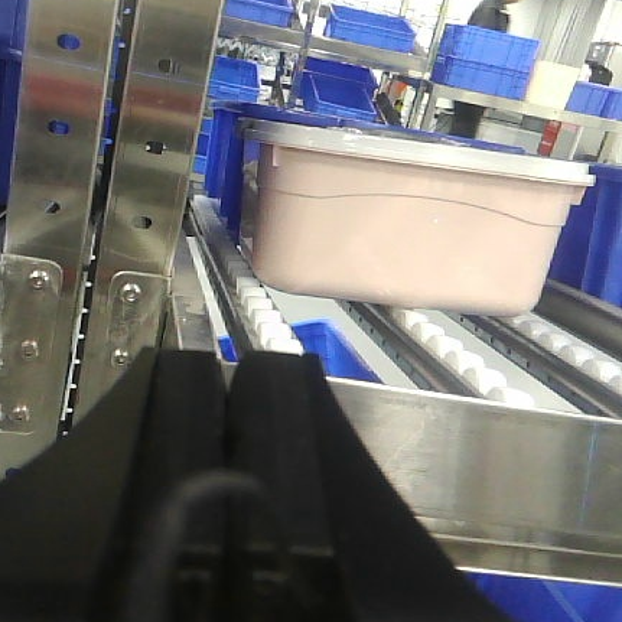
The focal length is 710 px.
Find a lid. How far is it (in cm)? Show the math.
Pixel: (342, 142)
Edges: (249, 128), (588, 173)
Span in the image = √((588 - 249)² + (173 - 128)²) = 342 px
True span ≈ 29.9 cm
Depth = focal length × true span / span in the image = 710 × 29.9 / 342 = 62.1 cm
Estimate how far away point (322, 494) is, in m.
0.078
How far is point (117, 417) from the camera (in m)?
0.092
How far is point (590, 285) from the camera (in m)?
0.823
